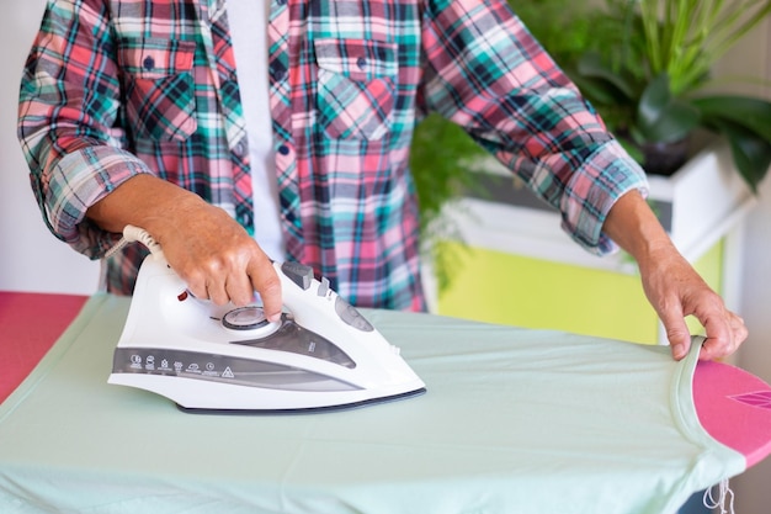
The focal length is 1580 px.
(1) the depth at the white steam iron at x=254, y=348? Report lengths in feet.
Solution: 4.6
(2) In the real world, how wide is the white steam iron at x=254, y=348? Report lengths in feet.
Solution: 0.4
(3) How long is the white steam iron at x=254, y=348 from one end to the other? Report lengths in feet.
Solution: 0.9
